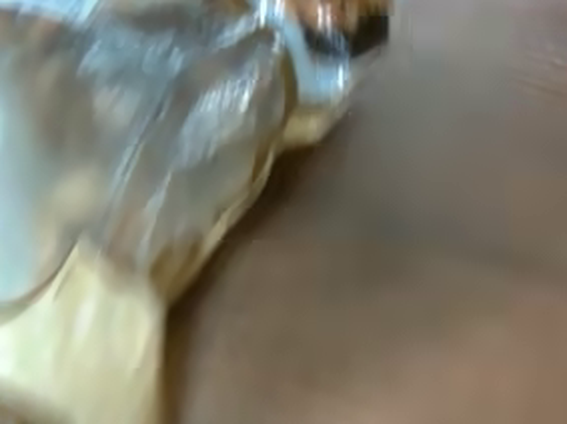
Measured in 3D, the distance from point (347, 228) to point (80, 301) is 84 millimeters.
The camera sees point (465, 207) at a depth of 211 millimeters.
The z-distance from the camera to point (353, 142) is 215 millimeters.
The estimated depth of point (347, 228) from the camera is 207 millimeters.
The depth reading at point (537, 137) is 219 millimeters.
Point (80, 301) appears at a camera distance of 172 millimeters.
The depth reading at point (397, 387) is 194 millimeters.
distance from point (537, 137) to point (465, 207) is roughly 35 millimeters
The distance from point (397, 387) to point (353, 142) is 79 millimeters.
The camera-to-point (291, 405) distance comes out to 191 millimeters.
